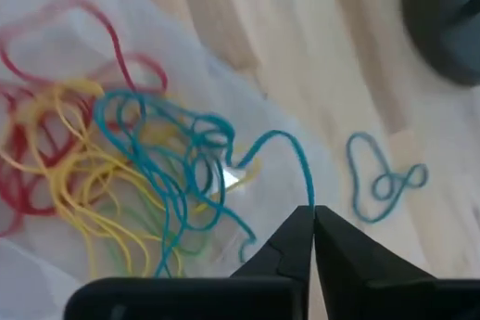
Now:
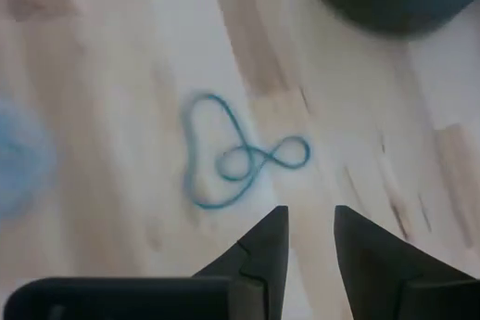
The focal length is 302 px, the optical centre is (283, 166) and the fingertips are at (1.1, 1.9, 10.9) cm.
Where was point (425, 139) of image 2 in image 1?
out of view
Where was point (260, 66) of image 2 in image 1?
[388, 109]
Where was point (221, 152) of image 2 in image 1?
[374, 179]
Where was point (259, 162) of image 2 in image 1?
[399, 185]
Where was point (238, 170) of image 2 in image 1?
[385, 191]
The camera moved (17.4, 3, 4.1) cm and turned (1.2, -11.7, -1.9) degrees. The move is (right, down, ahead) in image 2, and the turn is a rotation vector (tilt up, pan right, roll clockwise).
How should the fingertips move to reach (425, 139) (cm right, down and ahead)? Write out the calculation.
In image 1: out of view, so can't triangulate
Estimated depth ≈ 23.3 cm
Right of the camera = (x − centre x) × depth / focal length = (425 − 283) × 23.3 / 302 = 11.0 cm
Down from the camera = (y − centre y) × depth / focal length = (139 − 166) × 23.3 / 302 = -2.1 cm
From the fingertips = (right, down, depth) − fingertips = (11.0, -2.1, 23.3) − (1.1, 1.9, 10.9) = (9.9, -4.0, 12.4) cm
Between the fingers? no
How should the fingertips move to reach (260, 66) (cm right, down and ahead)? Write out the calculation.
In image 1: (388, 109)
Lens distortion: small
With the camera's turn undone = (388, 109) rotated by (-1.2, 11.7, 1.9) degrees = (465, 115)
Parallax in x = 465 − 260 = 205 px
Pixels from centre = 465 − 283 = 182 px
Depth = (focal length × move right − pixels from centre × move ahead) / parallax = (302 × 17.4 − 182 × 4.1) / 205 = (5254.8 − 746.2) / 205 = 4508.6 / 205 = 22.0 cm
Right of the camera = (x − centre x) × depth / focal length = (260 − 283) × 22.0 / 302 = -1.7 cm
Down from the camera = (y − centre y) × depth / focal length = (66 − 166) × 22.0 / 302 = -7.3 cm
From the fingertips = (right, down, depth) − fingertips = (-1.7, -7.3, 22.0) − (1.1, 1.9, 10.9) = (-2.8, -9.2, 11.1) cm
Between the fingers? no
